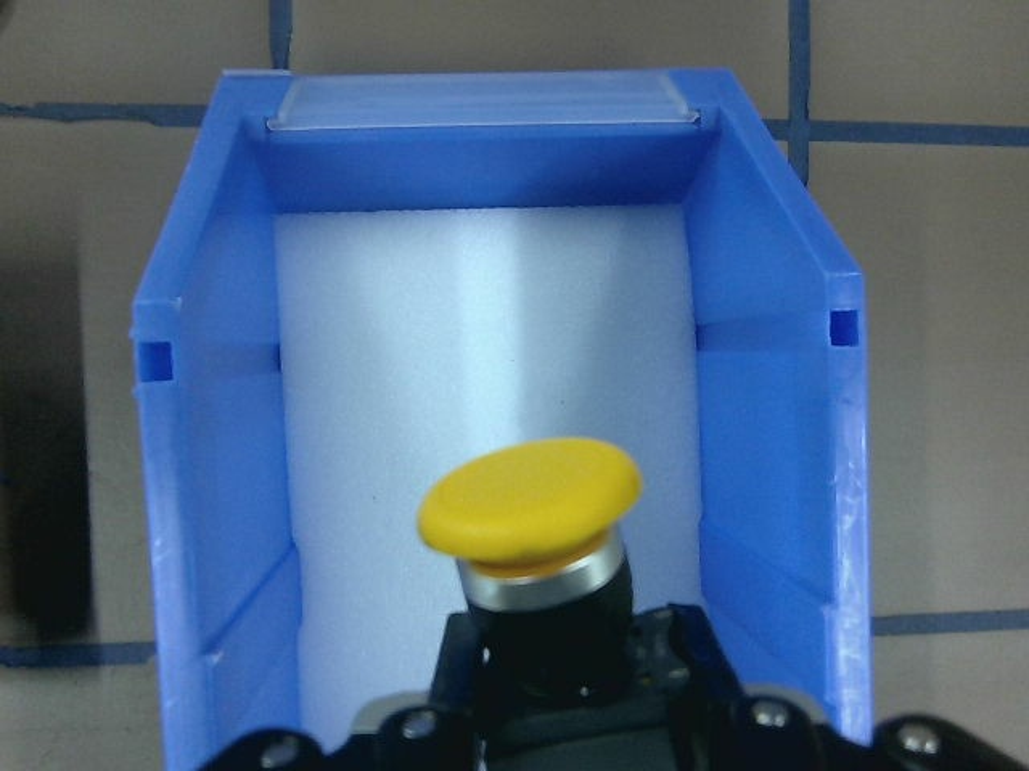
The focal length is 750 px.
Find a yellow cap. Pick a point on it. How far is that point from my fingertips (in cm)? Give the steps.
Where the fingertips would meet: at (572, 654), depth ≈ 16.0 cm
Yellow cap: at (534, 501), depth ≈ 14.0 cm
Forward = object depth - fingertip depth = 14.0 - 16.0 = -2.0 cm
Right of the fingertips ≈ -0.9 cm
Down from the fingertips ≈ -3.6 cm
Straight-line distance = √(forward² + right² + down²) = √((-2.0)² + (-0.9)² + (-3.6)²) = 4.2 cm
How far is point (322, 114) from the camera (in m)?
0.271
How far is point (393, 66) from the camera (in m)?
0.334
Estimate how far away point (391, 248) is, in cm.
30.8
